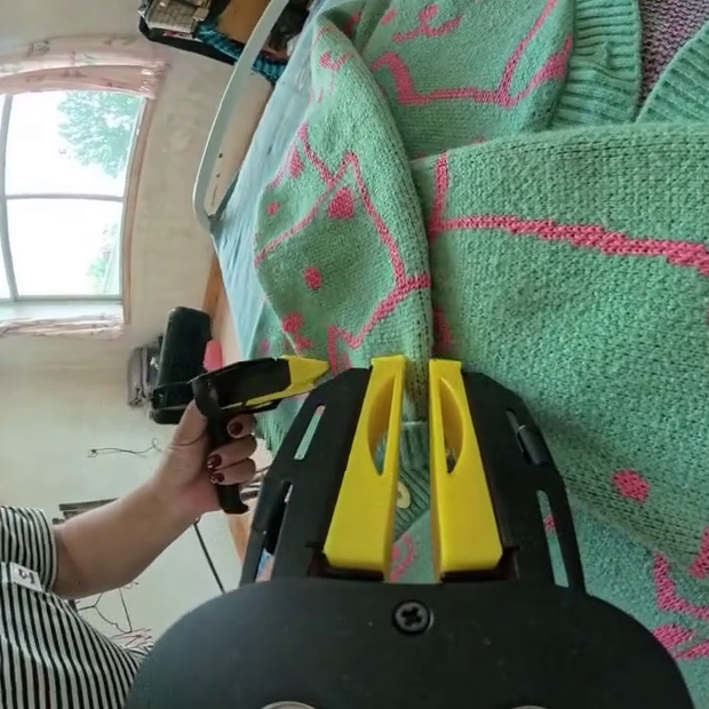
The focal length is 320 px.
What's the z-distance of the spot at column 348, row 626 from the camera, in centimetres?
4.1 centimetres
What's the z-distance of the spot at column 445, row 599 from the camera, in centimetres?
4.3 centimetres
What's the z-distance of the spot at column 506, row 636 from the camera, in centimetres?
3.5 centimetres
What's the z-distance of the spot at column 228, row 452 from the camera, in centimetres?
22.7 centimetres
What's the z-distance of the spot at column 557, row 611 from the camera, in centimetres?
3.6 centimetres
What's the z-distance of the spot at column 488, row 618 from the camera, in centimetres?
3.9 centimetres
